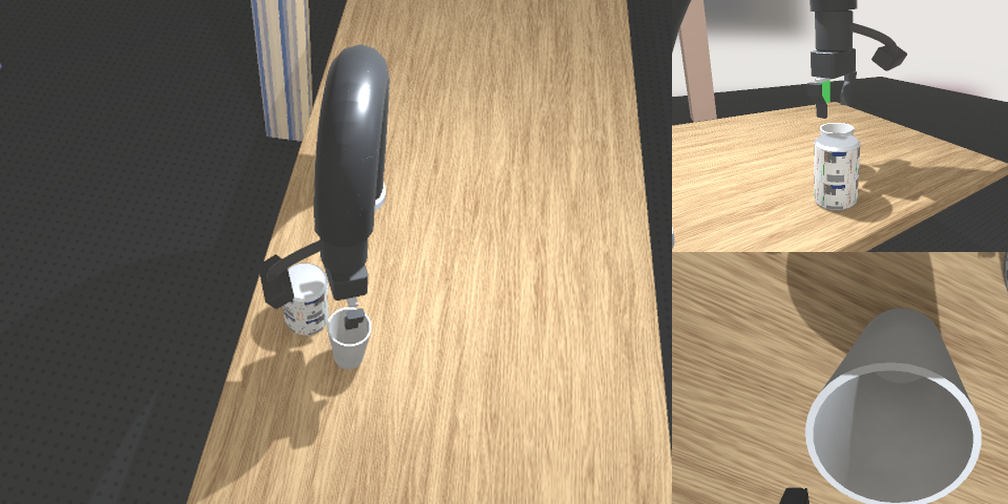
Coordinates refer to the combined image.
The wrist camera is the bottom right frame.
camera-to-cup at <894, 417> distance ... 0.220 m.
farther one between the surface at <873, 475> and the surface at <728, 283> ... The surface at <728, 283>.
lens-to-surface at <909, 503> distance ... 0.169 m.
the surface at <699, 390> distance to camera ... 0.278 m.
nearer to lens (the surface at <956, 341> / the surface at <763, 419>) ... The surface at <956, 341>.
